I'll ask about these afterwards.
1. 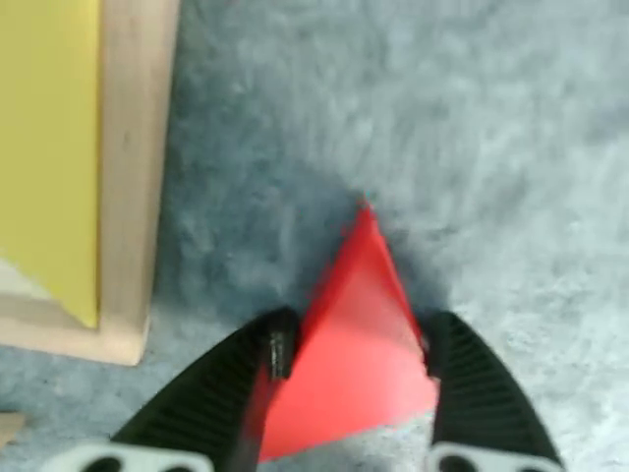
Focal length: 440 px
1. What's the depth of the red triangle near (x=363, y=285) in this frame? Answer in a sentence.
The red triangle near (x=363, y=285) has a depth from the camera of 3.9 inches.
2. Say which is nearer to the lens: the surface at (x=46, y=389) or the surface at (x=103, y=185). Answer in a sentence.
Of the two, the surface at (x=46, y=389) and the surface at (x=103, y=185), the one nearest the camera is the surface at (x=103, y=185).
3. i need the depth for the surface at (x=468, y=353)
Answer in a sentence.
Measured from the camera, the surface at (x=468, y=353) is 3.9 inches away.
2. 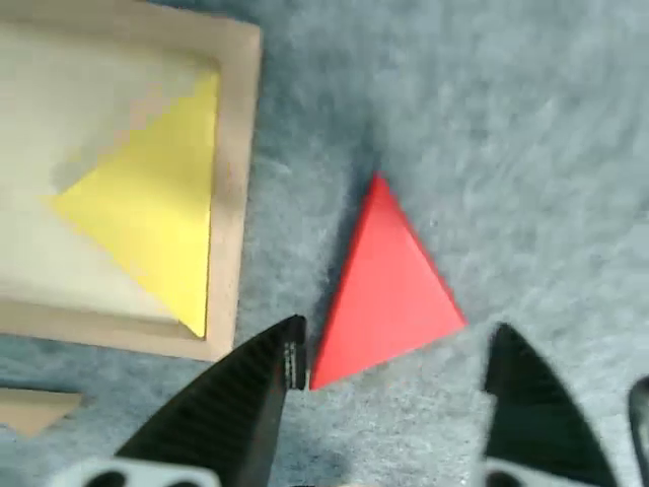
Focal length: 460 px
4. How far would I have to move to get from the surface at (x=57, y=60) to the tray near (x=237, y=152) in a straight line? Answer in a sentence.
A string stretched from the surface at (x=57, y=60) to the tray near (x=237, y=152) would measure 2.2 inches.
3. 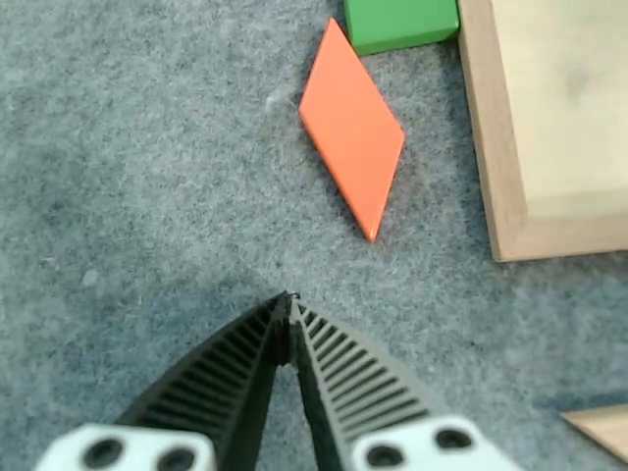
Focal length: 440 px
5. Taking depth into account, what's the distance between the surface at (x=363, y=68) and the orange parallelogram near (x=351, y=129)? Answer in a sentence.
Going straight from the surface at (x=363, y=68) to the orange parallelogram near (x=351, y=129) covers 0.8 inches.
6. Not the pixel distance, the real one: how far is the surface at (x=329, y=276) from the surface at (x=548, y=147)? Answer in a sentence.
The distance of the surface at (x=329, y=276) from the surface at (x=548, y=147) is about 3.0 inches.
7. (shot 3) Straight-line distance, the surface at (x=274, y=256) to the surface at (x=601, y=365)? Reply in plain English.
Straight-line distance, the surface at (x=274, y=256) to the surface at (x=601, y=365): 3.9 inches.
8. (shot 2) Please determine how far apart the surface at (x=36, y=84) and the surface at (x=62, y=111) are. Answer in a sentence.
The 3D distance between the surface at (x=36, y=84) and the surface at (x=62, y=111) comes to 0.4 inches.
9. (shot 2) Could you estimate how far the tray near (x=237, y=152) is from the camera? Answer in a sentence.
The distance from the camera to the tray near (x=237, y=152) comes out to 5.3 inches.
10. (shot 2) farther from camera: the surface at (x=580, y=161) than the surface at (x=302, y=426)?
nope
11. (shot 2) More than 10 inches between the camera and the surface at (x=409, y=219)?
nope
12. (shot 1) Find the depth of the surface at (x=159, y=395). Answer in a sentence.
The picture puts the surface at (x=159, y=395) at a depth of 3.3 inches.
